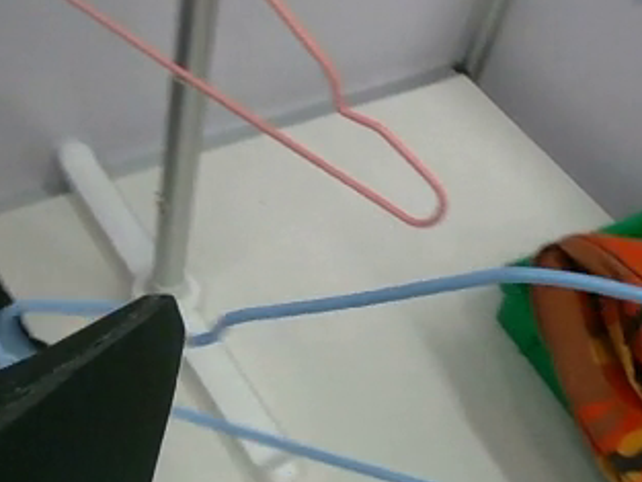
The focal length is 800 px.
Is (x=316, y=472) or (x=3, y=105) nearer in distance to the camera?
(x=316, y=472)

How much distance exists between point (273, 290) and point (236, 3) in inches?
10.37

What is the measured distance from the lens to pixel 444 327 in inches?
28.59

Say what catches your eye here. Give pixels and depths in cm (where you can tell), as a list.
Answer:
- bare pink hanger (429,212)
- orange-red patterned trousers (616,396): 58.7 cm

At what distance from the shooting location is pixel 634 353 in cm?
59.4

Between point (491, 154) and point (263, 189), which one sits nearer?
point (263, 189)

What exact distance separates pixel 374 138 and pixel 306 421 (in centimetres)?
35.1

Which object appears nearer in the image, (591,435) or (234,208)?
(591,435)

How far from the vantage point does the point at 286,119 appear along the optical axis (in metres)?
0.871

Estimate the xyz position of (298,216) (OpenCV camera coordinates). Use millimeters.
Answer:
(-21, -24, 781)

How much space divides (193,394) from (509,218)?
383mm

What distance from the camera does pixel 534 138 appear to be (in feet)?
3.221

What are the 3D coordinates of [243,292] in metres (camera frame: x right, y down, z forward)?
(-0.067, 0.044, 0.713)

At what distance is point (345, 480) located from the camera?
616mm

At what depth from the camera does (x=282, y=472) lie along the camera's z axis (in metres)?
0.592

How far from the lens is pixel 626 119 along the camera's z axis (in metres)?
0.860

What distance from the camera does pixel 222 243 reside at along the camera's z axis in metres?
0.744

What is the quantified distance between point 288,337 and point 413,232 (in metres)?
0.182
